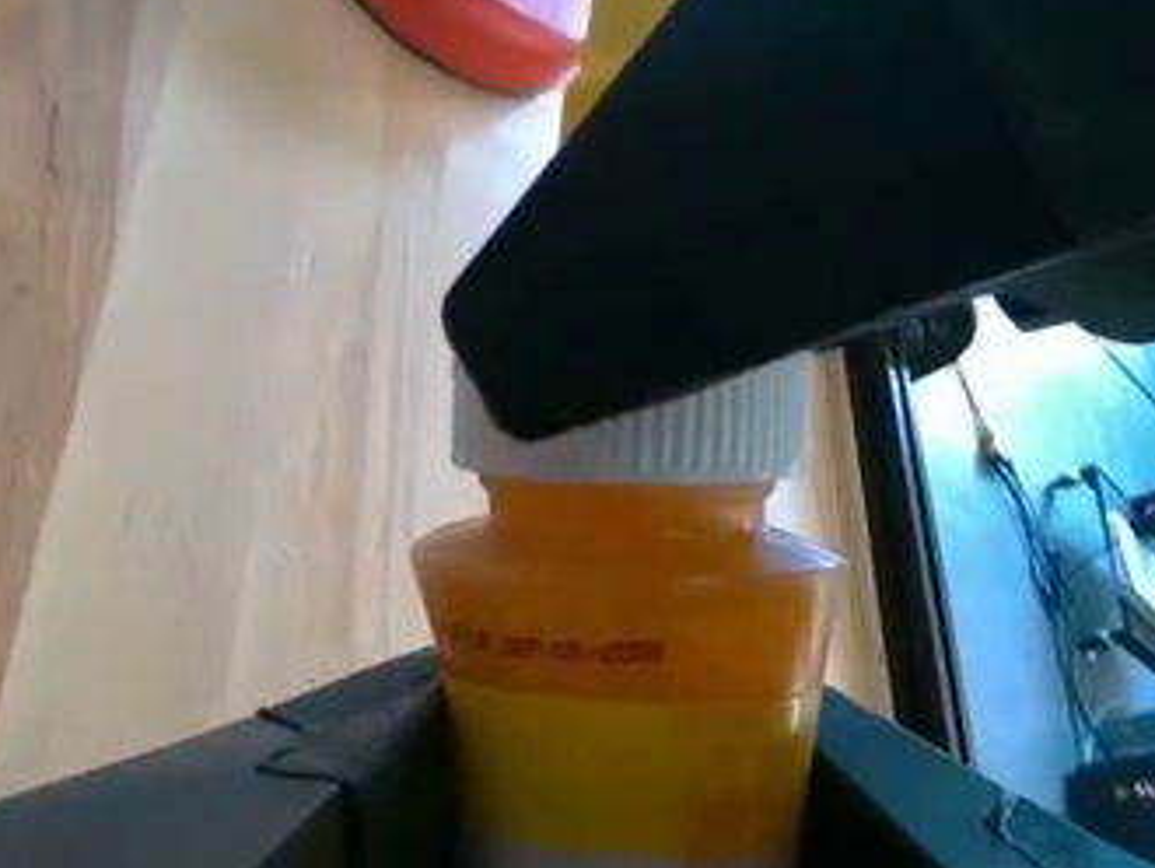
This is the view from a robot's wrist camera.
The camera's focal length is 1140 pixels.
Q: With the gripper opened to 3 cm, will the orange shoulder seen at x=628, y=659 fit between the fingers? Reply YES or NO.
A: YES
Q: I need the length of the orange shoulder seen at x=628, y=659. No need to be exact.
A: The object referred to as the orange shoulder seen at x=628, y=659 is roughly 3 cm long.
